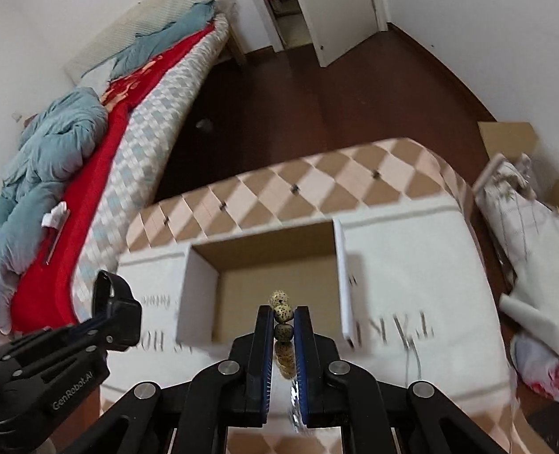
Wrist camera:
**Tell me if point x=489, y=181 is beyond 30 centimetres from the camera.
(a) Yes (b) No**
a

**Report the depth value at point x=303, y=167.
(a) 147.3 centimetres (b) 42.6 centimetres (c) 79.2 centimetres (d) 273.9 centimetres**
b

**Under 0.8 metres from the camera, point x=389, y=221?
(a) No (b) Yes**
b

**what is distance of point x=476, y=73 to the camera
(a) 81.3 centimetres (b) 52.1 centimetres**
a

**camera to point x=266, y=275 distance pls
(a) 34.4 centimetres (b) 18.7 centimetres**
a

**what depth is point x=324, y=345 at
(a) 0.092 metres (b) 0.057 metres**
a

